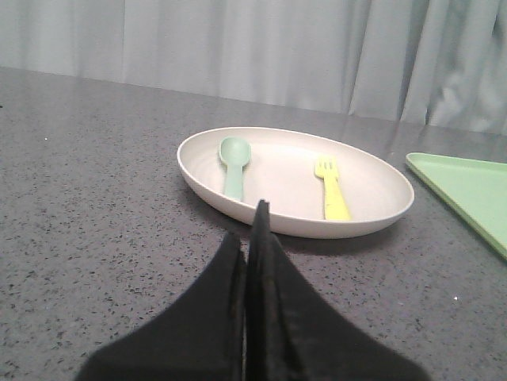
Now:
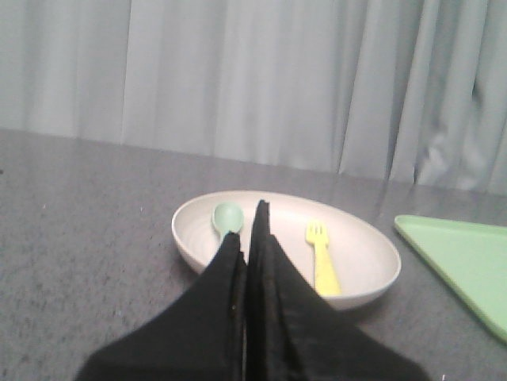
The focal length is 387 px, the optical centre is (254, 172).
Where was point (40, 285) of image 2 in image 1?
[44, 210]
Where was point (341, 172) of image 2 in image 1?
[351, 113]
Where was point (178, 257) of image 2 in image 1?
[185, 187]
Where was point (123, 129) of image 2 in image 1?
[124, 68]
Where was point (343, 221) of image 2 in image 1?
[354, 156]
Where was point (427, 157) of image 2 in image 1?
[441, 98]
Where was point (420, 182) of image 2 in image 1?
[432, 124]
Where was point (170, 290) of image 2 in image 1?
[178, 217]
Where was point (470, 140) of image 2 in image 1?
[487, 79]
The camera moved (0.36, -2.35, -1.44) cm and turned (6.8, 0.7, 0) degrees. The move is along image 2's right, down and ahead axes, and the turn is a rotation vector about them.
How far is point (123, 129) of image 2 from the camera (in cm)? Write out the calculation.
Match in image 1: (124, 68)
Lens distortion: small
With the camera's turn undone = (124, 68) rotated by (-6.8, -0.7, 0) degrees = (122, 116)
Parallax in y = 116 - 129 = -13 px
Pixels from centre = 116 - 172 = -56 px
Depth = (focal length × move down - pixels from centre × move ahead) / parallax = (387 × (-2.35) - (-56) × (-1.44)) / (-13) = (-909.45 - 80.64) / (-13) = -990.09 / (-13) = 76.2 cm
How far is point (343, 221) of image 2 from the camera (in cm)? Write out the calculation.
Match in image 1: (354, 156)
Lens distortion: small
With the camera's turn undone = (354, 156) rotated by (-6.8, -0.7, 0) degrees = (349, 202)
Parallax in y = 202 - 221 = -19 px
Pixels from centre = 202 - 172 = 30 px
Depth = (focal length × move down - pixels from centre × move ahead) / parallax = (387 × (-2.35) - 30 × (-1.44)) / (-19) = (-909.45 - (-43.2)) / (-19) = -866.25 / (-19) = 45.6 cm
